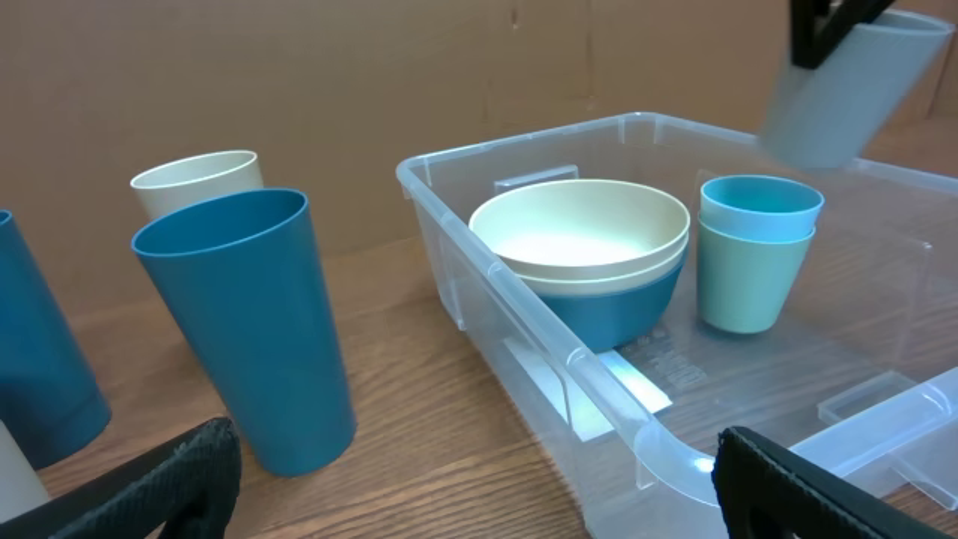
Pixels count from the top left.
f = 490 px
Would the container at pixel (840, 382) have to move rightward in the picture to reach its centre? Format: JSON -> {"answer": "no"}
If this photo were cropped to just its right half, would most of the dark blue tall cup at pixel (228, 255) survive the crop? Format: JSON -> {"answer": "no"}
